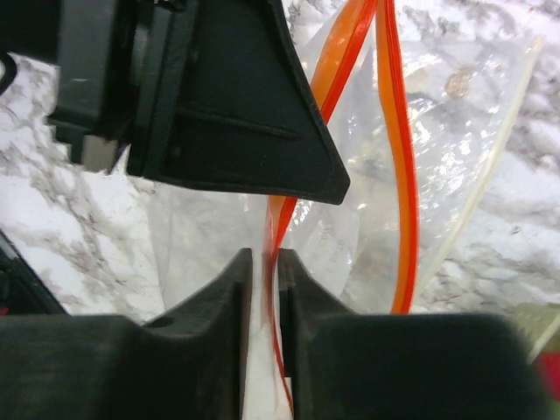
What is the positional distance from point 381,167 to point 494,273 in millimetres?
155

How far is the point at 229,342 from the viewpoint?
75 millimetres

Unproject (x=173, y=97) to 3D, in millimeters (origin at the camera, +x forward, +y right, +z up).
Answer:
(96, -30, 32)

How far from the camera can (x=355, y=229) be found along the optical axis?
0.369m

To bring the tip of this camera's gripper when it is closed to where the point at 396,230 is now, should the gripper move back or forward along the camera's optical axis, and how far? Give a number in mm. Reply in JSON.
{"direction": "forward", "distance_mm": 211}

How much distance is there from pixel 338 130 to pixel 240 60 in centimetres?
29.1

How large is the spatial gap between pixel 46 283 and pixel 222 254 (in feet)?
0.769

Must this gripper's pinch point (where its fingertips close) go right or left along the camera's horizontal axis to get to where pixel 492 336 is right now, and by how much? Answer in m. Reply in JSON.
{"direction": "right", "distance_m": 0.027}

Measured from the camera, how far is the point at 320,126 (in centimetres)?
12.9

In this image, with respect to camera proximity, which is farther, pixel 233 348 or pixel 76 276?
pixel 76 276

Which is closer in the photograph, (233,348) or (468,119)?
(233,348)

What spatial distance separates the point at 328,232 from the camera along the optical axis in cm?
37.3

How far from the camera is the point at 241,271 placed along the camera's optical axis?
113 millimetres

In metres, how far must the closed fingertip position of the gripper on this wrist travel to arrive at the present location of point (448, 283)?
0.269

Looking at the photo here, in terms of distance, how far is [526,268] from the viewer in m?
0.335

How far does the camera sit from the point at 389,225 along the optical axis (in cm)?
36.3

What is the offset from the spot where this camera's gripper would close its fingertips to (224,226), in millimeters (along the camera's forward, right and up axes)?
(246, -59, 2)

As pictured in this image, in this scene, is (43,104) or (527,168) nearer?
(527,168)

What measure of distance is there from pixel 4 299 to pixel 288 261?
46.9 cm

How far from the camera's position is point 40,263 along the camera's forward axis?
43.2 cm

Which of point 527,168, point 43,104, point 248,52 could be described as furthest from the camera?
point 43,104

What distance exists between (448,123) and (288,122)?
0.304 metres

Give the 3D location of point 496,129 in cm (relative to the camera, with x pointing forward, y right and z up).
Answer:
(35.6, 22.4, 8.5)

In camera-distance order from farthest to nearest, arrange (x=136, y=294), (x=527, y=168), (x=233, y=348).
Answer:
1. (x=136, y=294)
2. (x=527, y=168)
3. (x=233, y=348)

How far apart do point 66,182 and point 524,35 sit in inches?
22.10

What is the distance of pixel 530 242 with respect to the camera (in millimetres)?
337

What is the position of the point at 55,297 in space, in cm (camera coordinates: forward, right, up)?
(42.3, -28.1, -10.7)
